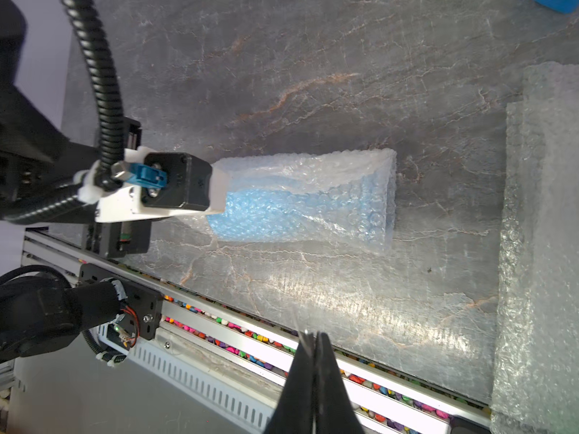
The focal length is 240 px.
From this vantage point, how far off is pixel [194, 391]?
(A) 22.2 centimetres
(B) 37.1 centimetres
B
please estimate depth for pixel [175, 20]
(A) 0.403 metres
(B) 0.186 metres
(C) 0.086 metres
A
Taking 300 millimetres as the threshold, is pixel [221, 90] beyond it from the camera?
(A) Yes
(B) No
A
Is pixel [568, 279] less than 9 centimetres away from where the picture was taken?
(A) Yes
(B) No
B
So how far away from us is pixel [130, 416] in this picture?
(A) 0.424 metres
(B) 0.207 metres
A
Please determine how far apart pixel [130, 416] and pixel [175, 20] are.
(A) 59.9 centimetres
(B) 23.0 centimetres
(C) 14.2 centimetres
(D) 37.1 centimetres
A
